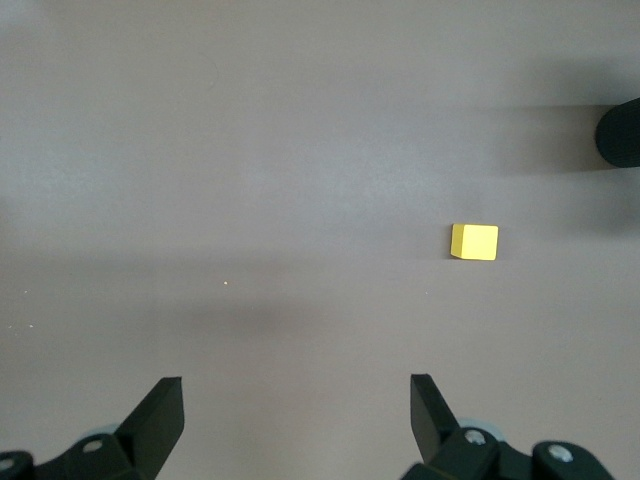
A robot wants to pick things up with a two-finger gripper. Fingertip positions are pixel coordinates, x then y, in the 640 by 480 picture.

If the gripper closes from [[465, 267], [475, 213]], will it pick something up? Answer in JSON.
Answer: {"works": true}

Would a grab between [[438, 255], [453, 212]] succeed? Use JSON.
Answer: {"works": false, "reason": "slips"}

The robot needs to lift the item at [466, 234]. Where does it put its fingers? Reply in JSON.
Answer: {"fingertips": [[470, 219], [471, 263]]}

